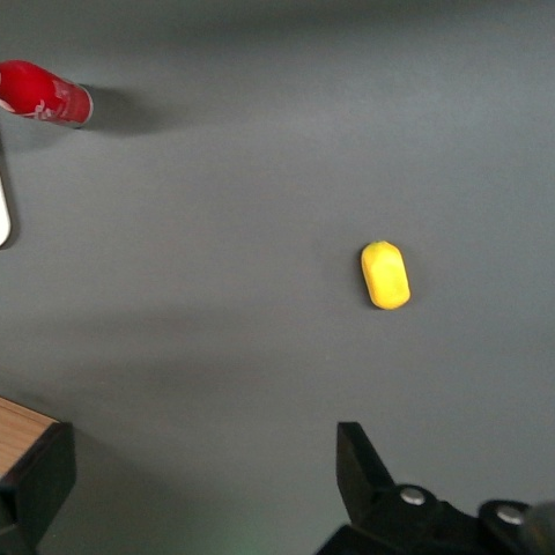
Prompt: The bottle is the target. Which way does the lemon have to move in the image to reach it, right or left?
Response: left

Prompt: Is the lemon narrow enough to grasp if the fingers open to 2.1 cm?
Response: no

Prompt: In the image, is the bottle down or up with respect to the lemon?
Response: up

